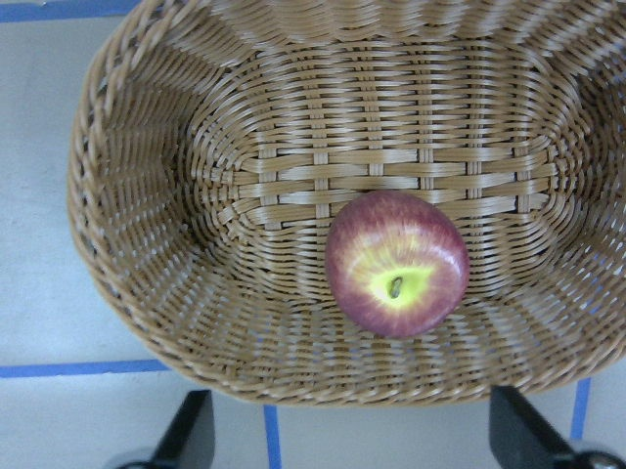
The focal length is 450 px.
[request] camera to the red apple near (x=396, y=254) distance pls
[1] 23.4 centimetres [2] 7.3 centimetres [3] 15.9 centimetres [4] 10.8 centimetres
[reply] [1] 23.4 centimetres
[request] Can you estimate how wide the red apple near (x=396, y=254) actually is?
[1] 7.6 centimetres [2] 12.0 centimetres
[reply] [1] 7.6 centimetres
